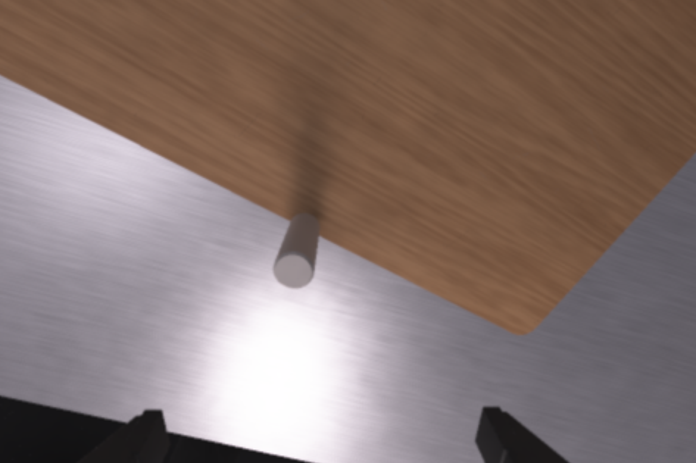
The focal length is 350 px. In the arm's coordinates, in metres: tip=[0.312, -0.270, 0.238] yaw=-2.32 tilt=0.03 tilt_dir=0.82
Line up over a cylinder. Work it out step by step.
Cylinder: at (297, 252)
Spot straight below the gripper: (330, 239)
Gap right in the image ≈ -0.016 m
Gap up in the image ≈ 0.020 m (measured parallel to the ground, though from here the point appears below the landing spot)
Image right, in the arm's axes = (cos(yaw), sin(yaw)) = (cos(-2.32), sin(-2.32)) = (-0.681, -0.732)
Image up, in the arm's axes = (-sin(yaw), cos(yaw)) = (0.732, -0.681)
Move = gap right × image right + gap up × image up = -0.016 × (-0.681, -0.732) + 0.020 × (0.732, -0.681) = (0.026, -0.002) m
Goal = tip + move = (0.312, -0.270) + (0.026, -0.002) = (0.338, -0.272) m
Length of the move = √(0.026² + (-0.002)²) = 0.026 m
Lined up already (within 0.02 m)? 0.026 ≥ 0.02, so no
